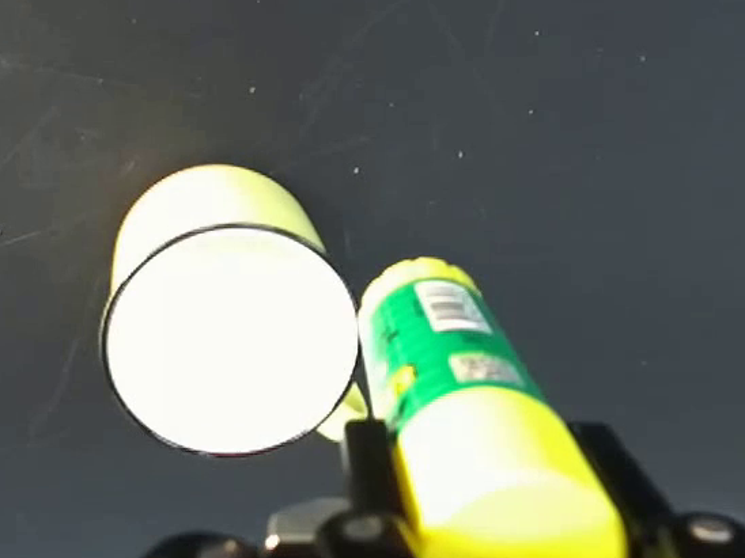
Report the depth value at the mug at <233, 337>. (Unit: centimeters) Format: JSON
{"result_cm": 35.8}
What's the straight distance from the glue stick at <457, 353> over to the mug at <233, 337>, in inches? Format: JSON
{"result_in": 7.7}
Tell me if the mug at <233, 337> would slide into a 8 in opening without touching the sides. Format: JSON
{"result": true}
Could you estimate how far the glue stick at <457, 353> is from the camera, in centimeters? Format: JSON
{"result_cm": 17.0}
